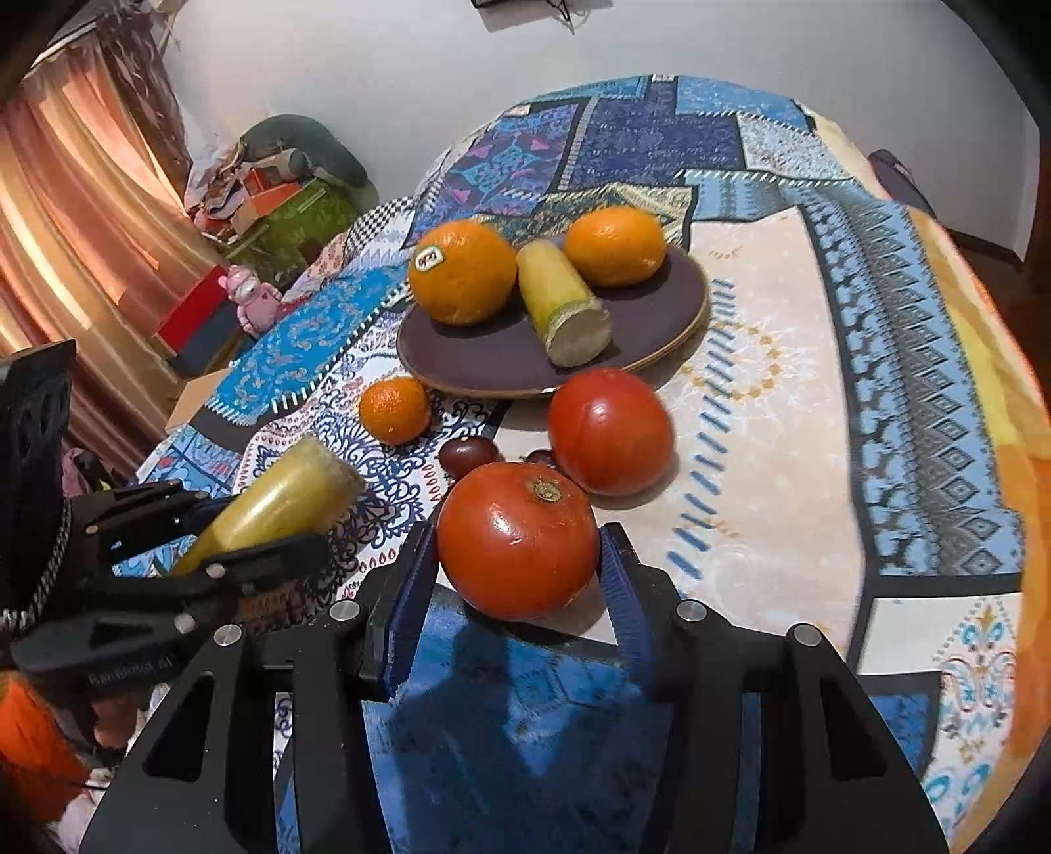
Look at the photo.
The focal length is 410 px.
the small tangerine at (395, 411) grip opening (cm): 4
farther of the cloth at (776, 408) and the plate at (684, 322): plate
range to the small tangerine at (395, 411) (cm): 19
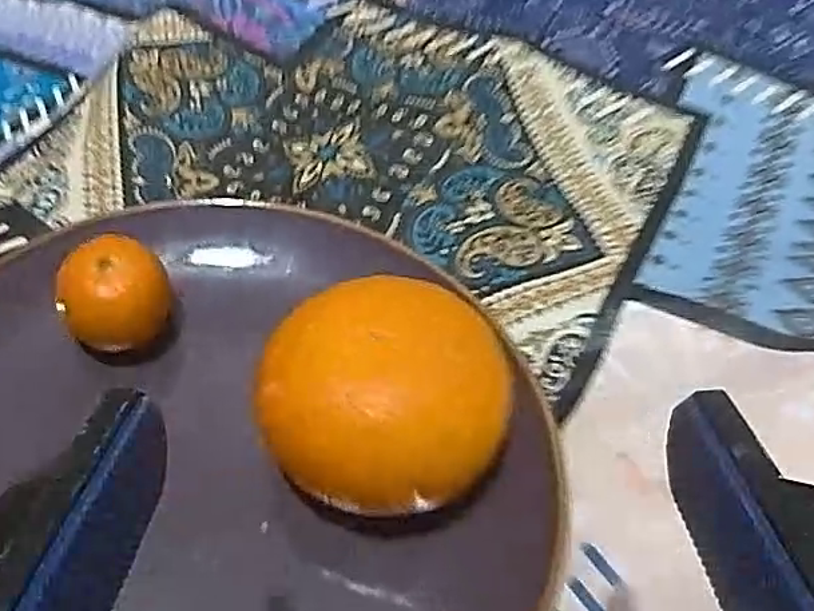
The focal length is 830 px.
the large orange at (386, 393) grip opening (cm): 6
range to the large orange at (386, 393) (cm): 19
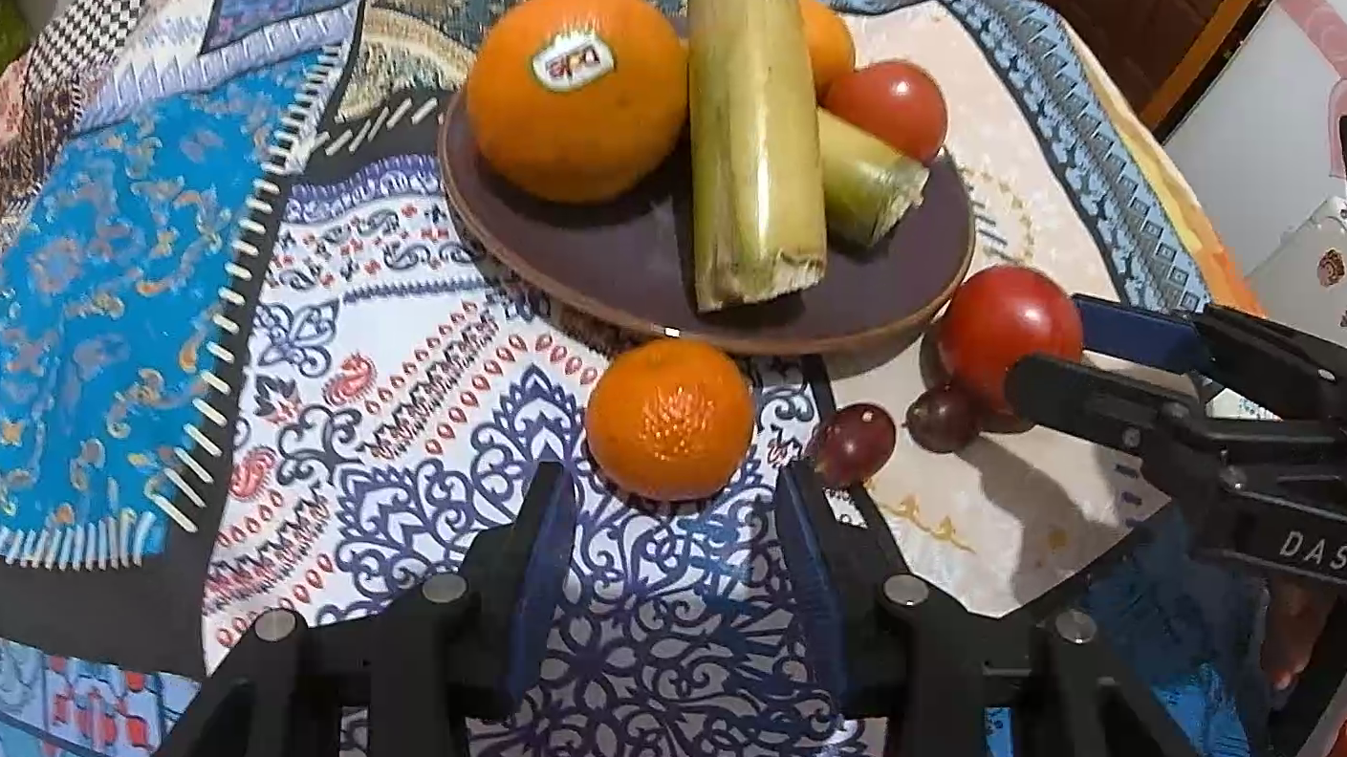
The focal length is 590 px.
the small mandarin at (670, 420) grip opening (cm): 4
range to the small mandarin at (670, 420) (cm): 12
